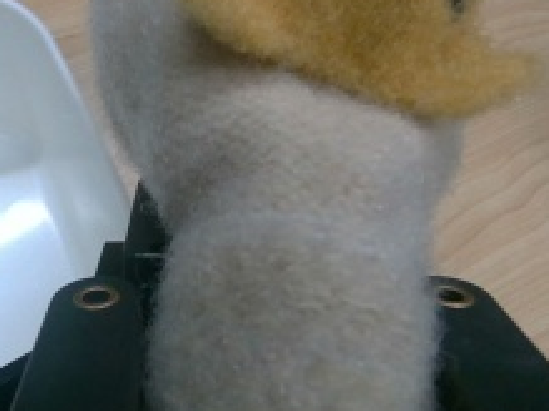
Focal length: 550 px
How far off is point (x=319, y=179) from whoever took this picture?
approximately 7.4 cm
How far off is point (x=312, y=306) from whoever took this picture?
approximately 6.5 cm
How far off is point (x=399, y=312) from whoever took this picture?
approximately 6.9 cm
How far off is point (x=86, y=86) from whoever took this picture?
approximately 29.7 cm
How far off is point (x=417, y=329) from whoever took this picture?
approximately 7.0 cm
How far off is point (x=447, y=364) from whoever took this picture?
approximately 7.2 cm
